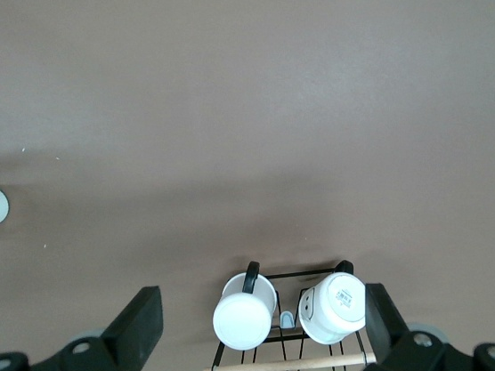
Q: gripper-frame offset to the cup at x=331, y=306, in millimetres? Answer in a sentence.
A: Relative to the jaws and in their own frame, the cup at x=331, y=306 is 78 mm right, 184 mm down and 316 mm forward.
